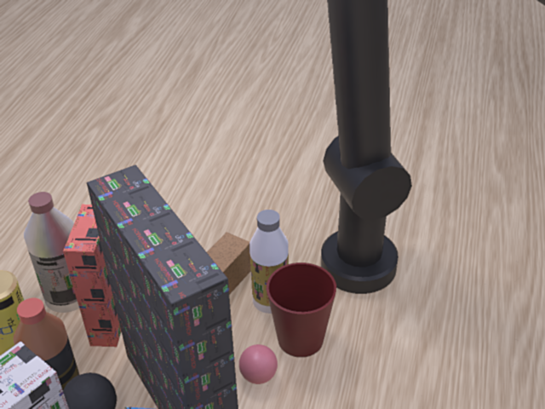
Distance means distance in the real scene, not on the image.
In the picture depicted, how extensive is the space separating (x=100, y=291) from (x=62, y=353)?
0.088 metres

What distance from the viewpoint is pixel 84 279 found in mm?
899

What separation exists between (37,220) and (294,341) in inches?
14.55

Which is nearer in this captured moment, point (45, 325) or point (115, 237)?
point (115, 237)

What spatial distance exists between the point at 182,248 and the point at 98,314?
30.1cm

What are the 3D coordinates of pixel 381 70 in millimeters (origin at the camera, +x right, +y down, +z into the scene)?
(126, -155, 836)

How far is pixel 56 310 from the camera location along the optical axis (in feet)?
3.383

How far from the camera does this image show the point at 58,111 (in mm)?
1435

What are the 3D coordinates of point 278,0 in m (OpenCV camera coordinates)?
(0.016, -0.510, 1.806)

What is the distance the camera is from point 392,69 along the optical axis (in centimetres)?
153.9

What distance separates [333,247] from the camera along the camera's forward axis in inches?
42.33

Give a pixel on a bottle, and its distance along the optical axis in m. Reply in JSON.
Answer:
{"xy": [48, 252], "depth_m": 0.956}

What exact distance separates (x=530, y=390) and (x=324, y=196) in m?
0.460

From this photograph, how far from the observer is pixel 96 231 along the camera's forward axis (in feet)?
2.930

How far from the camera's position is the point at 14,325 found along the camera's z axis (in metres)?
0.913

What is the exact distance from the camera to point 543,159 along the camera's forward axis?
50.73 inches

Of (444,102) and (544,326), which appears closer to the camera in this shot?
(544,326)

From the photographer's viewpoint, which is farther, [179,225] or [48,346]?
[48,346]
